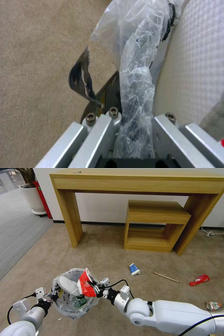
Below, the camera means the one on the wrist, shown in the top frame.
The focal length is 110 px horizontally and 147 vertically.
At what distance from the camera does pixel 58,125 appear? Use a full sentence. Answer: The range from the camera to pixel 58,125 is 414 millimeters.
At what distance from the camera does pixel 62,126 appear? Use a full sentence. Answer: The range from the camera to pixel 62,126 is 417 millimeters.
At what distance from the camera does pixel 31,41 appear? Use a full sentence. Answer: The range from the camera to pixel 31,41 is 501 millimeters.
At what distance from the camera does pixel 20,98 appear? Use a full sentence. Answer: The range from the camera to pixel 20,98 is 401 millimeters.
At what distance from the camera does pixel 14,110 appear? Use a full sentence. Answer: The range from the camera to pixel 14,110 is 382 millimeters.
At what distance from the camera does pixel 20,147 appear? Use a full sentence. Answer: The range from the camera to pixel 20,147 is 352 millimeters.
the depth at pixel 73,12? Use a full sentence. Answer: Pixel 73,12 has a depth from the camera of 673 millimeters.
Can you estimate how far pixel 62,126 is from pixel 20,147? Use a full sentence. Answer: The 3D distance between pixel 20,147 and pixel 62,126 comes to 129 millimeters.
